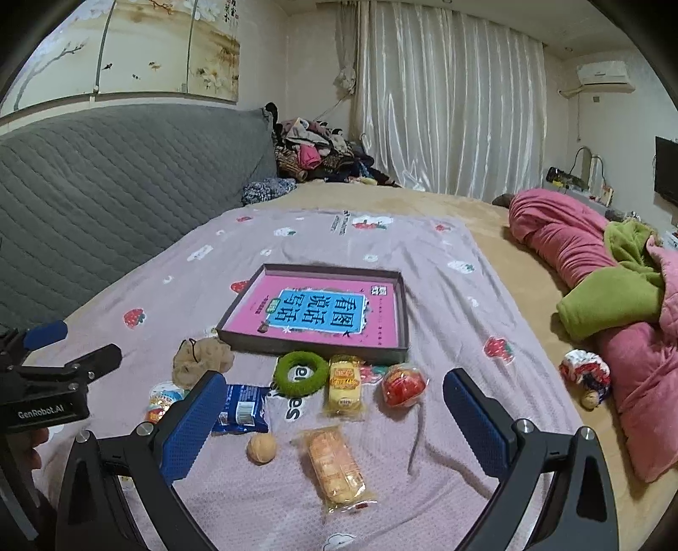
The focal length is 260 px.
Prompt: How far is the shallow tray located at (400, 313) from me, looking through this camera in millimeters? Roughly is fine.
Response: 450

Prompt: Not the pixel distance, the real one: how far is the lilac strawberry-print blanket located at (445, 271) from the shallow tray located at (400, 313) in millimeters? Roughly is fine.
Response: 218

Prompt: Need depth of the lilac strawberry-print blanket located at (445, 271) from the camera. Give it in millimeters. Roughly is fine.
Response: 583

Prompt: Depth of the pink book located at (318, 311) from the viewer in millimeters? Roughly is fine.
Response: 470

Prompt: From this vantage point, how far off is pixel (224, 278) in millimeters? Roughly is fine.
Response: 565

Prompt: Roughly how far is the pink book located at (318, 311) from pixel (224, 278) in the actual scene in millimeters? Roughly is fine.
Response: 255

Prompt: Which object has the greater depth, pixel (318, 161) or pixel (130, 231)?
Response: pixel (318, 161)

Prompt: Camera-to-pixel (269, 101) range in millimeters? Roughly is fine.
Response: 1823

